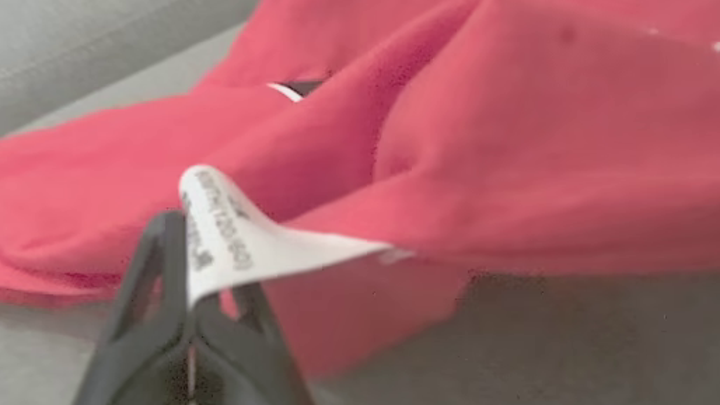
**How far is the surface at (x=576, y=32) from where the picture was taken?**
Approx. 12.0 cm.

**How far is the surface at (x=388, y=10) from where the picture was taken?**
Approx. 29.0 cm.

**How far is the surface at (x=98, y=32) from where the picture was taken?**
Approx. 45.9 cm.

**How far is the surface at (x=83, y=245) from where the picture was taken?**
Approx. 19.8 cm.

**How far is the surface at (x=604, y=219) from where the picture was taken?**
Approx. 10.1 cm.

**How far is the surface at (x=384, y=379) from where the picture was taken?**
Approx. 18.7 cm.

**Please report the distance between the lens and the surface at (x=650, y=240).**
Approx. 10.6 cm.

